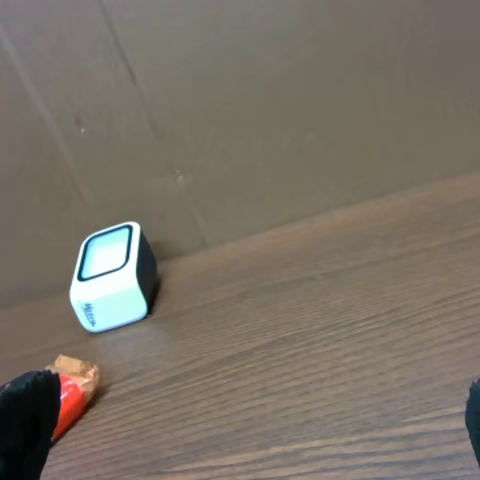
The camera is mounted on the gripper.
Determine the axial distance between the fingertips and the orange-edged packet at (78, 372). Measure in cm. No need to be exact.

27 cm

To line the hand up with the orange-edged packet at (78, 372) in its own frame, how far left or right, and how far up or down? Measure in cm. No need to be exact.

19 cm to the left and 23 cm down

